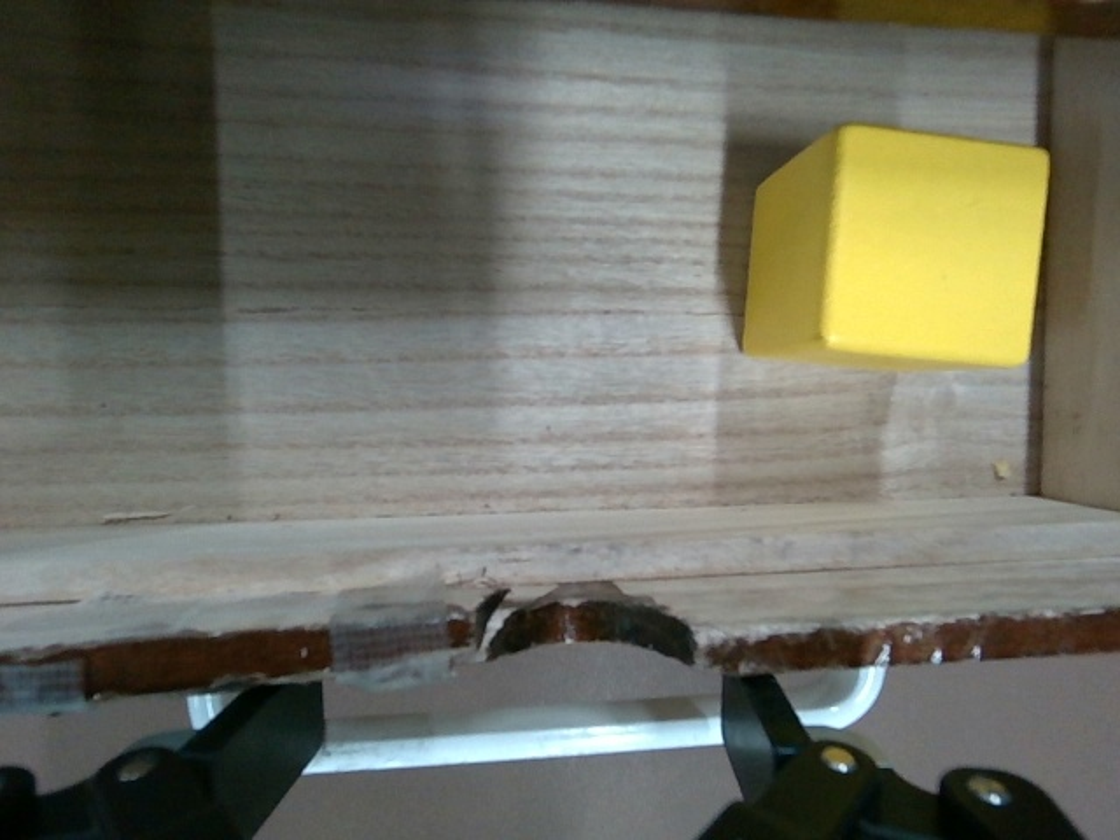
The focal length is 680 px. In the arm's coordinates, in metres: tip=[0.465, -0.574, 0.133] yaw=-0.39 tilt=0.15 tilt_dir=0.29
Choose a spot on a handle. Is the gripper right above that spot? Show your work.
Handle: pixel (525, 735)
Spot straight below the gripper: (517, 646)
Offset right in the picture ≈ 0.001 m
Offset up in the picture ≈ -0.017 m
Picture right, in the arm's axes = (cos(yaw), sin(yaw)) = (cos(-0.39), sin(-0.39)) = (0.925, -0.380)
Picture up, in the arm's axes = (-sin(yaw), cos(yaw)) = (0.380, 0.925)
Move = offset right * picture right + offset up * picture up = 0.001 * (0.925, -0.380) + (-0.017) * (0.380, 0.925) = (-0.006, -0.016) m
Target = tip + move = (0.465, -0.574) + (-0.006, -0.016) = (0.459, -0.590) m
Distance to move = sqrt((-0.006)^2 + (-0.016)^2) = 0.017 m
Lined up (within 0.02 m)? 0.017 < 0.02, so yes
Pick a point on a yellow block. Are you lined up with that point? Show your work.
Yellow block: pixel (898, 245)
Spot straight below the gripper: (517, 646)
Offset right in the picture ≈ 0.083 m
Offset up in the picture ≈ 0.101 m
Picture right, in the arm's axes = (cos(yaw), sin(yaw)) = (cos(-0.39), sin(-0.39)) = (0.925, -0.380)
Picture up, in the arm's axes = (-sin(yaw), cos(yaw)) = (0.380, 0.925)
Move = offset right * picture right + offset up * picture up = 0.083 * (0.925, -0.380) + 0.101 * (0.380, 0.925) = (0.115, 0.062) m
Target = tip + move = (0.465, -0.574) + (0.115, 0.062) = (0.580, -0.512) m
Distance to move = sqrt(0.115^2 + 0.062^2) = 0.131 m
Lined up (within 0.02 m)? 0.131 >= 0.02, so no
